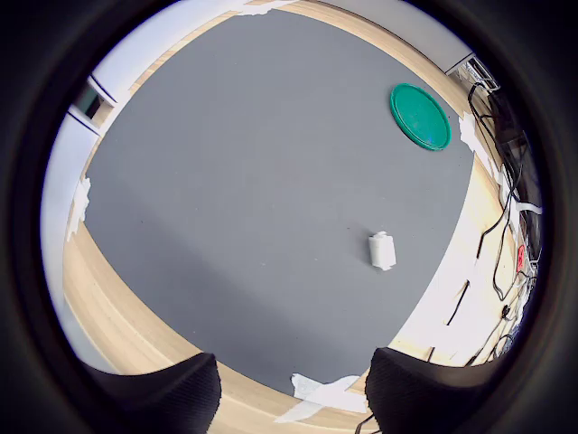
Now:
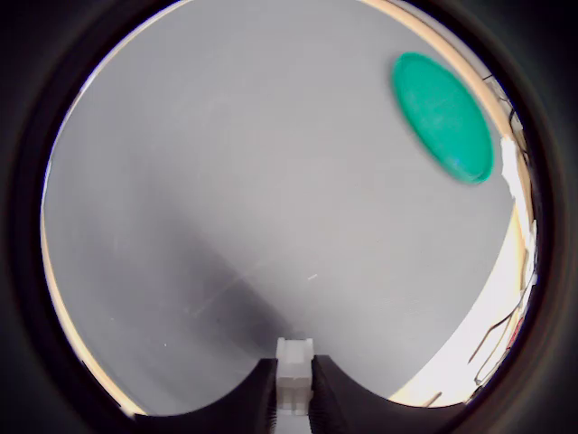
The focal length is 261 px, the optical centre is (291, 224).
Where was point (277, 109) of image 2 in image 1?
[350, 129]
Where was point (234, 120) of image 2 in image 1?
[333, 135]
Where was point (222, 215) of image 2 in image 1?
[341, 178]
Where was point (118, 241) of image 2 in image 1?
[276, 203]
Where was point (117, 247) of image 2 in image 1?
[275, 207]
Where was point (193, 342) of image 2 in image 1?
[334, 249]
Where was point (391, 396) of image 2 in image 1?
[434, 273]
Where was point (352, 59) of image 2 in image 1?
[372, 96]
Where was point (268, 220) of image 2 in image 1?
[360, 177]
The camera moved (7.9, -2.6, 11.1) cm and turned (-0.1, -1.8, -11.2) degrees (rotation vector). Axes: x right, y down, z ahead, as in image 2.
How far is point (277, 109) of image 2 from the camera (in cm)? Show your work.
Same point in image 1: (350, 129)
Lens distortion: too large to triangulate
Depth by eye ≈ 9.3 cm
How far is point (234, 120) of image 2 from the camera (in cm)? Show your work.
Same point in image 1: (333, 135)
Lens distortion: too large to triangulate
Depth by eye ≈ 9.2 cm
